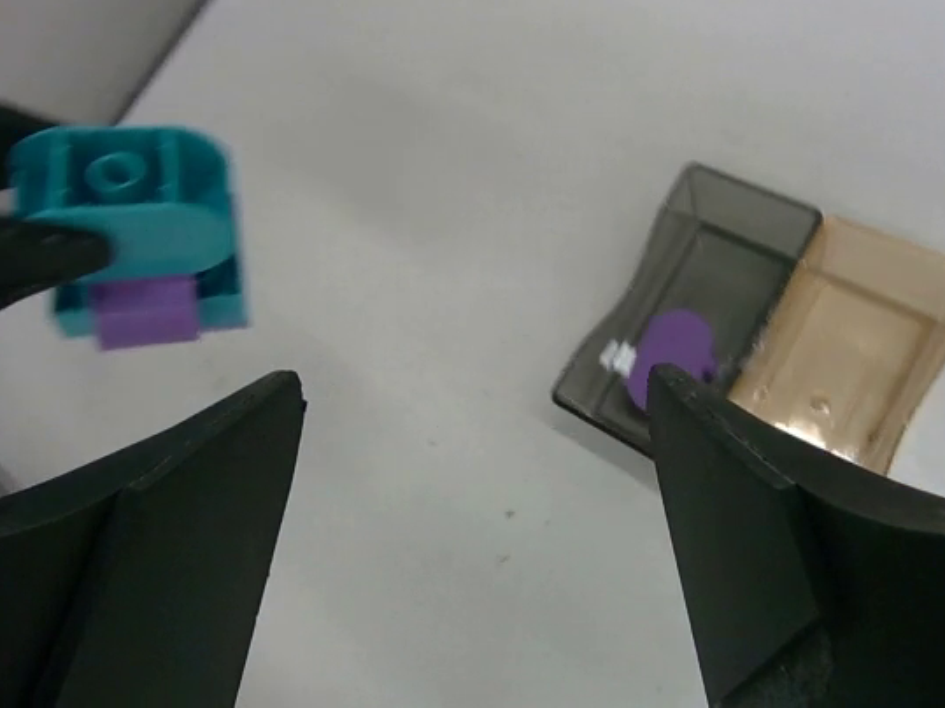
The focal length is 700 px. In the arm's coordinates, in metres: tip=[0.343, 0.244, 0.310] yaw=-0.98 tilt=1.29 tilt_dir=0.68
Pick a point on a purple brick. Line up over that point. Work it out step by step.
Purple brick: at (141, 312)
Going straight down, the gripper lands at: (643, 510)
Error right in the picture: about -0.123 m
Error up in the picture: about 0.041 m
Picture right, in the arm's axes = (cos(yaw), sin(yaw)) = (cos(-0.98), sin(-0.98)) = (0.557, -0.830)
Picture up, in the arm's axes = (-sin(yaw), cos(yaw)) = (0.830, 0.557)
Move = error right * picture right + error up * picture up = -0.123 * (0.557, -0.830) + 0.041 * (0.830, 0.557) = (-0.034, 0.125) m
New position = tip + move = (0.343, 0.244) + (-0.034, 0.125) = (0.309, 0.369) m
Distance to move = sqrt((-0.034)^2 + 0.125^2) = 0.130 m
Already lined up (within 0.02 m)? 0.130 >= 0.02, so no
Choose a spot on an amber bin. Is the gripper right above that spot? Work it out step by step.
Amber bin: at (873, 312)
Going straight down, the gripper lands at: (643, 510)
Error right in the picture: about 0.142 m
Error up in the picture: about 0.102 m
Picture right, in the arm's axes = (cos(yaw), sin(yaw)) = (cos(-0.98), sin(-0.98)) = (0.557, -0.830)
Picture up, in the arm's axes = (-sin(yaw), cos(yaw)) = (0.830, 0.557)
Move = error right * picture right + error up * picture up = 0.142 * (0.557, -0.830) + 0.102 * (0.830, 0.557) = (0.164, -0.061) m
New position = tip + move = (0.343, 0.244) + (0.164, -0.061) = (0.507, 0.183) m
Distance to move = sqrt(0.164^2 + (-0.061)^2) = 0.175 m
Lined up (within 0.02 m)? 0.175 >= 0.02, so no
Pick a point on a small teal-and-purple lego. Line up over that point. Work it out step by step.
Small teal-and-purple lego: at (149, 186)
Going straight down, the gripper lands at: (643, 510)
Error right in the picture: about -0.105 m
Error up in the picture: about 0.072 m
Picture right, in the arm's axes = (cos(yaw), sin(yaw)) = (cos(-0.98), sin(-0.98)) = (0.557, -0.830)
Picture up, in the arm's axes = (-sin(yaw), cos(yaw)) = (0.830, 0.557)
Move = error right * picture right + error up * picture up = -0.105 * (0.557, -0.830) + 0.072 * (0.830, 0.557) = (0.001, 0.127) m
New position = tip + move = (0.343, 0.244) + (0.001, 0.127) = (0.344, 0.371) m
Distance to move = sqrt(0.001^2 + 0.127^2) = 0.127 m
Already lined up (within 0.02 m)? 0.127 >= 0.02, so no
